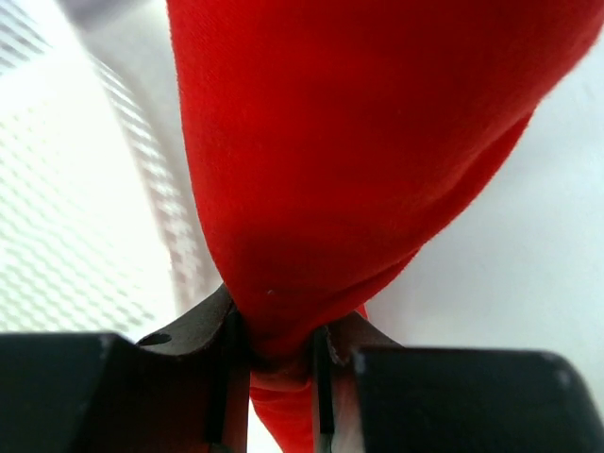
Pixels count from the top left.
Measure the straight-line distance from the surface at x=128, y=306 to the surface at x=290, y=262.
0.200m.

In this picture, how far from the camera is the surface at x=328, y=139?
0.070m.

Along the viewing direction, how far away is the basket?
0.238m.

